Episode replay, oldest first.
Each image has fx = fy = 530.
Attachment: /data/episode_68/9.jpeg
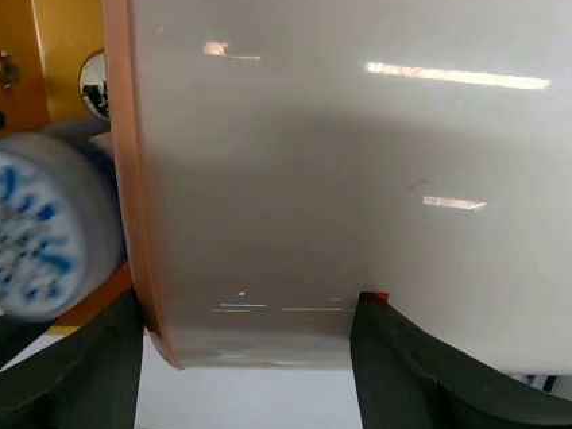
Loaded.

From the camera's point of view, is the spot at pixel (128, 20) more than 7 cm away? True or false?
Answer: True.
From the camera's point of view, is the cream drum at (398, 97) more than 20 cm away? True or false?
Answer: False.
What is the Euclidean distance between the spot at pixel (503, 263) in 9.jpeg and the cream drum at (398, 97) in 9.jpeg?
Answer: 4.9 cm.
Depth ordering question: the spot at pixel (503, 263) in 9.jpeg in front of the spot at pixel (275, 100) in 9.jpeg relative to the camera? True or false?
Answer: False.
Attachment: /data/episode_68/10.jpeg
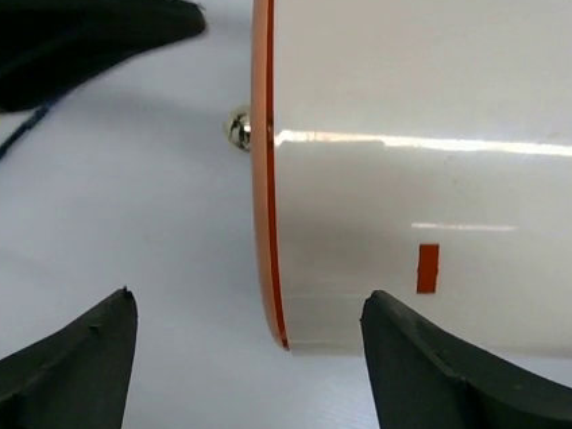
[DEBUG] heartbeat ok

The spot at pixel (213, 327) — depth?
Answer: 46.2 cm.
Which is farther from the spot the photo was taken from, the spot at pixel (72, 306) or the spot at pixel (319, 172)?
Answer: The spot at pixel (72, 306).
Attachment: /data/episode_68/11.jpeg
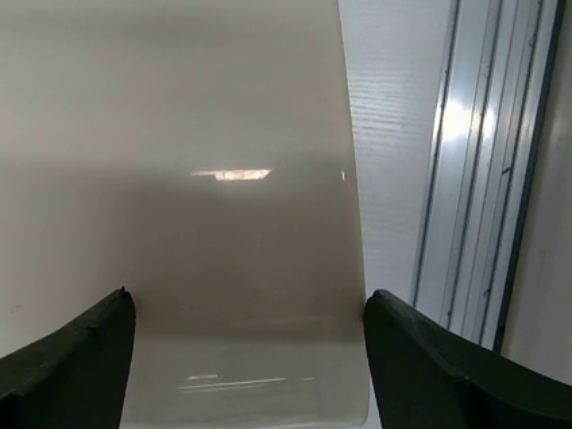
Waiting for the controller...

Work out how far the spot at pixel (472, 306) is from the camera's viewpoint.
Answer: 44.4 cm.
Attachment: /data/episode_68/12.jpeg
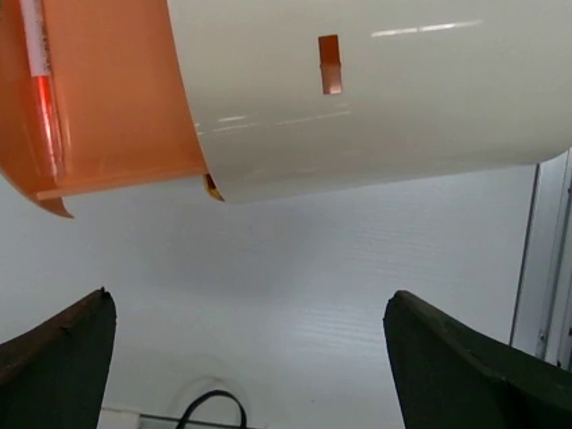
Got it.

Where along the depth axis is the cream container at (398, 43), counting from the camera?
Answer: 19.7 cm.
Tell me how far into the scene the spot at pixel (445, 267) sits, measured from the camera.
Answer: 45.2 cm.
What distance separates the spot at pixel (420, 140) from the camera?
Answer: 23.0 cm.
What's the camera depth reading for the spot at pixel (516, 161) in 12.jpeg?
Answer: 25.7 cm.
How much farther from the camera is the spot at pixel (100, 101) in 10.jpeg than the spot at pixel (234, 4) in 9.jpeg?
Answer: 37.1 cm.
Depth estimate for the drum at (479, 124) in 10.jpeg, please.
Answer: 18.6 cm.
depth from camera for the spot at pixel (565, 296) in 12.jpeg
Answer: 47.3 cm.
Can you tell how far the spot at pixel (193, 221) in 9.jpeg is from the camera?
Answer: 11.8 cm.
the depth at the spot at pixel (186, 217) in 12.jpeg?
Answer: 46.0 cm.
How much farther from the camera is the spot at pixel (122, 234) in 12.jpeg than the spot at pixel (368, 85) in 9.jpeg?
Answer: 35.8 cm.
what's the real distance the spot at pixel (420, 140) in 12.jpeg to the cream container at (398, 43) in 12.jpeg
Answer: 4.8 cm.
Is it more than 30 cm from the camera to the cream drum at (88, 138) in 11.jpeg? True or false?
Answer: False.
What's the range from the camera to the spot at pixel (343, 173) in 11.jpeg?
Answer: 14.0 cm.
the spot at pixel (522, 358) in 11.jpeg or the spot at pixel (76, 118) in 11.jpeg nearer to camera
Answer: The spot at pixel (76, 118) in 11.jpeg.
